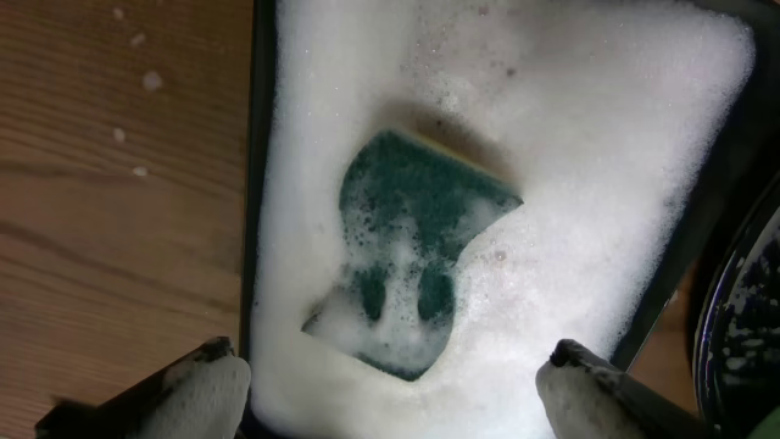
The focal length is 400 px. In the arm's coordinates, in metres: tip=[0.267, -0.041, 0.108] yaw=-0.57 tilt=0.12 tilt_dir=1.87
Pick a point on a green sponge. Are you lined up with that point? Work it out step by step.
Green sponge: pixel (414, 244)
Where the gripper would land: (410, 218)
Error right in the picture ≈ 0.002 m
Error up in the picture ≈ -0.013 m
Picture right, in the arm's axes = (cos(yaw), sin(yaw)) = (cos(-0.57), sin(-0.57)) = (0.842, -0.540)
Picture up, in the arm's axes = (-sin(yaw), cos(yaw)) = (0.540, 0.842)
Move = error right × picture right + error up × picture up = 0.002 × (0.842, -0.540) + (-0.013) × (0.540, 0.842) = (-0.005, -0.012) m
Target = tip + move = (0.267, -0.041) + (-0.005, -0.012) = (0.262, -0.053) m
Distance to move = √((-0.005)² + (-0.012)²) = 0.013 m
Lined up (within 0.02 m)? 0.013 < 0.02, so yes
